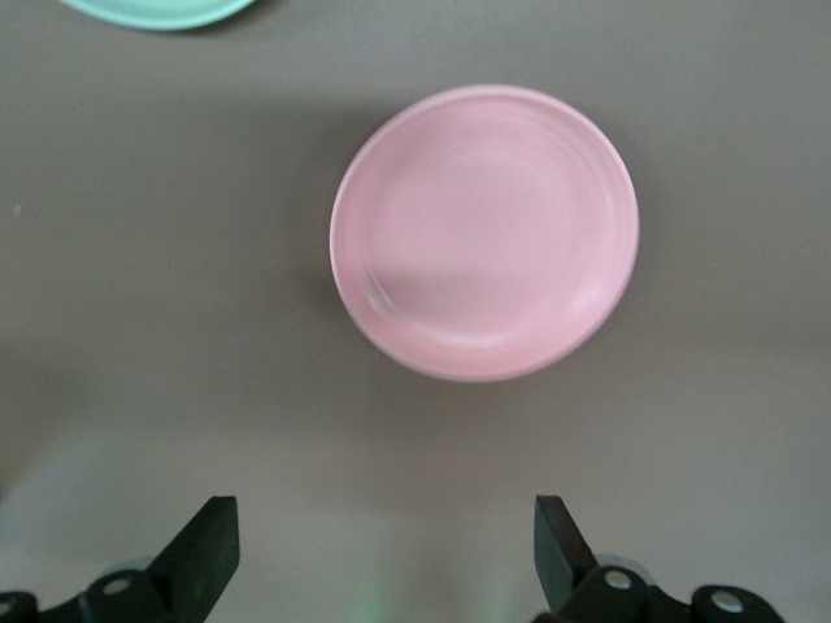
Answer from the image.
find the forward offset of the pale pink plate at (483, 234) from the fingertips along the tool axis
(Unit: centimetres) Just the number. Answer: 19.1
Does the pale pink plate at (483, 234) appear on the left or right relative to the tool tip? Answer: right
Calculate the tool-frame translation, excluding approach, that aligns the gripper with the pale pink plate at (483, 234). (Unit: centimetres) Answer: right 5.4, up 10.3
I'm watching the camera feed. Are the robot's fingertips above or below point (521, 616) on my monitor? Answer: above
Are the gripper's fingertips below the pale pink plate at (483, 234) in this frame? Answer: yes
